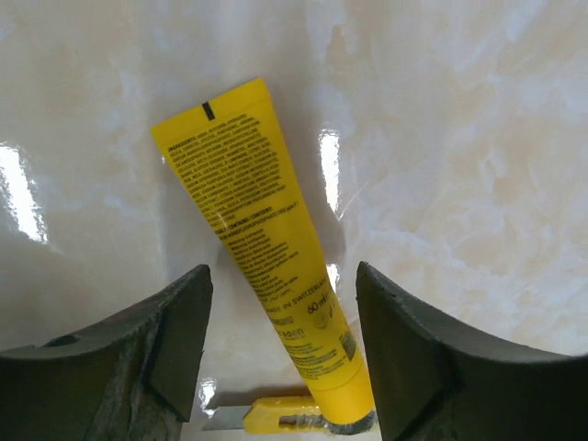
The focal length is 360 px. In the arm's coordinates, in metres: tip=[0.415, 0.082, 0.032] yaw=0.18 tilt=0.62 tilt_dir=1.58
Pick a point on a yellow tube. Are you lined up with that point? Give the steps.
Yellow tube: at (266, 239)
Where the gripper would land if lowered straight down: (284, 272)
Error right in the picture ~ -0.007 m
Error up in the picture ~ 0.017 m
Picture right, in the arm's axes = (cos(yaw), sin(yaw)) = (cos(0.18), sin(0.18)) = (0.984, 0.179)
Picture up, in the arm's axes = (-sin(yaw), cos(yaw)) = (-0.179, 0.984)
Move = error right * picture right + error up * picture up = -0.007 * (0.984, 0.179) + 0.017 * (-0.179, 0.984) = (-0.010, 0.015) m
Goal = tip + move = (0.415, 0.082) + (-0.010, 0.015) = (0.405, 0.097) m
Distance to move = sqrt((-0.010)**2 + 0.015**2) = 0.018 m
Lined up (within 0.02 m)? 0.018 < 0.02, so yes
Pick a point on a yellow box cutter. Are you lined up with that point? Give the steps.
Yellow box cutter: at (276, 418)
Where the gripper would land if lowered straight down: (284, 272)
Error right in the picture ~ -0.003 m
Error up in the picture ~ -0.084 m
Picture right, in the arm's axes = (cos(yaw), sin(yaw)) = (cos(0.18), sin(0.18)) = (0.984, 0.179)
Picture up, in the arm's axes = (-sin(yaw), cos(yaw)) = (-0.179, 0.984)
Move = error right * picture right + error up * picture up = -0.003 * (0.984, 0.179) + (-0.084) * (-0.179, 0.984) = (0.012, -0.083) m
Goal = tip + move = (0.415, 0.082) + (0.012, -0.083) = (0.427, -0.001) m
Distance to move = sqrt(0.012**2 + (-0.083)**2) = 0.084 m
Lined up (within 0.02 m)? 0.084 >= 0.02, so no
